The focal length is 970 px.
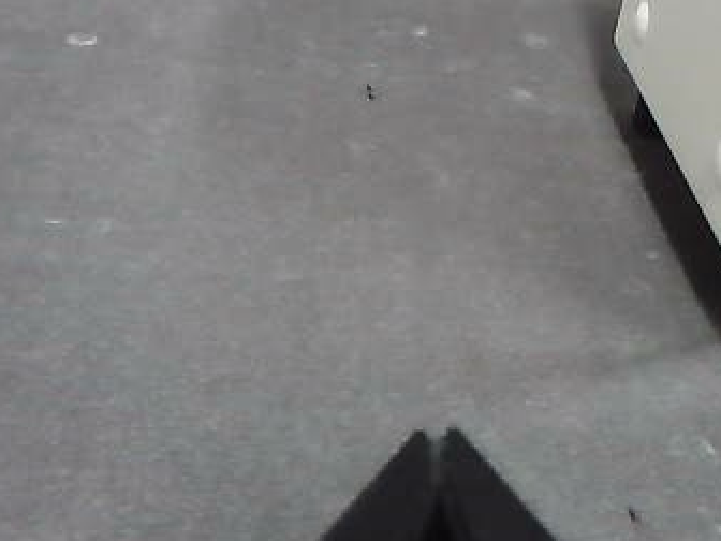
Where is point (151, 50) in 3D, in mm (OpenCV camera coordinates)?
(-101, -107, 477)

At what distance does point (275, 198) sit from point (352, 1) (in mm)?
213

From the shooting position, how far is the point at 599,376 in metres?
0.312

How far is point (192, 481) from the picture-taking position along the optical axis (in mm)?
268

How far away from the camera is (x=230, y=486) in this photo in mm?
268

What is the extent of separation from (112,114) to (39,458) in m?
0.194

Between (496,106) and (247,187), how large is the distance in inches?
5.52

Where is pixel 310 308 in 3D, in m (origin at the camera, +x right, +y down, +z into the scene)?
(-0.017, 0.013, 0.329)

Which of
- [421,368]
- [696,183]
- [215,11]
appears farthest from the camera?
[215,11]

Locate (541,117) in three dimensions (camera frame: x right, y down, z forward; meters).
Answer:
(0.086, -0.073, 0.456)

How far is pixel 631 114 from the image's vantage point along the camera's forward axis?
465 millimetres

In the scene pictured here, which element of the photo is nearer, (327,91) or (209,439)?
(209,439)

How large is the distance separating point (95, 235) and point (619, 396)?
7.46 inches

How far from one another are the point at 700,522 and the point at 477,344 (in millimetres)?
89

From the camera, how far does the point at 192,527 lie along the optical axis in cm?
25.7

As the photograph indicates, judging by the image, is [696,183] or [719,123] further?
[696,183]

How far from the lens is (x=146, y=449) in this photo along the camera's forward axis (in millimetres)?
277

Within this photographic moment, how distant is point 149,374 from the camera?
300 millimetres

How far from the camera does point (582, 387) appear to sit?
30.7 centimetres

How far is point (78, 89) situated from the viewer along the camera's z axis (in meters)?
0.441

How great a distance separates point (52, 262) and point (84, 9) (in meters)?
0.220

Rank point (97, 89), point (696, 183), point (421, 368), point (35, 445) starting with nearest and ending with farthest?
point (35, 445) → point (421, 368) → point (696, 183) → point (97, 89)

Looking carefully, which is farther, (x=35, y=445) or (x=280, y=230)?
(x=280, y=230)
